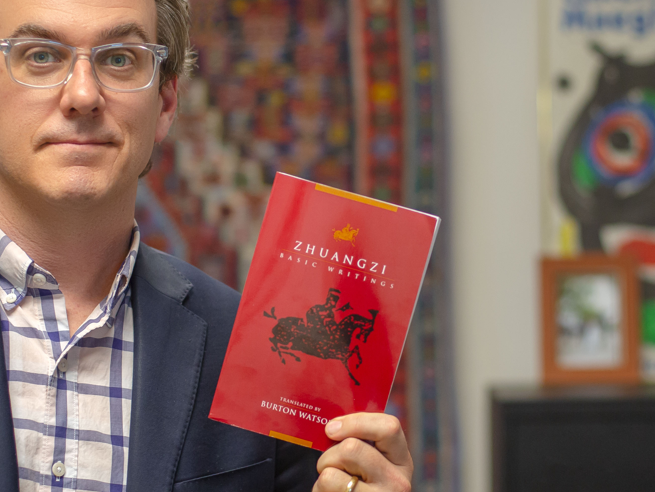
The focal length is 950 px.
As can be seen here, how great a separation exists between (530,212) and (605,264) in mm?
268

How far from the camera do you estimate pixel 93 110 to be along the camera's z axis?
1.18 metres

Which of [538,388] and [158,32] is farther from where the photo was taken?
[538,388]

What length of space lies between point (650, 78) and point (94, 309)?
189 centimetres

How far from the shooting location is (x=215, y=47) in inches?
103

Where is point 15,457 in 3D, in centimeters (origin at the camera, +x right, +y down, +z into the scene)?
(-37, 25, 111)

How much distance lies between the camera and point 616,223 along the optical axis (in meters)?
2.61

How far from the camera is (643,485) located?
2190mm

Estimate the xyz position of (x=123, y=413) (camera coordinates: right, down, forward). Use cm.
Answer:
(-27, 22, 123)

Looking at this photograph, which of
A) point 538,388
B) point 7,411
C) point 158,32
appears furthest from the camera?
point 538,388

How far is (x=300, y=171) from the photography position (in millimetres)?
2612

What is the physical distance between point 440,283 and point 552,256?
0.31m

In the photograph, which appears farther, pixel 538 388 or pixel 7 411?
pixel 538 388

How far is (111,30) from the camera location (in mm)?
1201

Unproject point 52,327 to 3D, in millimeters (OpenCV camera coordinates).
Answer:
(-361, 107, 1233)

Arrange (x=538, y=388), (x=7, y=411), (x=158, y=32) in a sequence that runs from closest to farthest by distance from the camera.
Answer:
1. (x=7, y=411)
2. (x=158, y=32)
3. (x=538, y=388)

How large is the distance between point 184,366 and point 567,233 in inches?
63.1

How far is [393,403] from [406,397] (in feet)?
0.14

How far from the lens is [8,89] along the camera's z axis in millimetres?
1193

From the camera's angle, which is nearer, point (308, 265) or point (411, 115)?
point (308, 265)

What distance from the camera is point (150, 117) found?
1.25m

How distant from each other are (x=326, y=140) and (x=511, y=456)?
989mm

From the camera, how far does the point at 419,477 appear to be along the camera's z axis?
2.59m
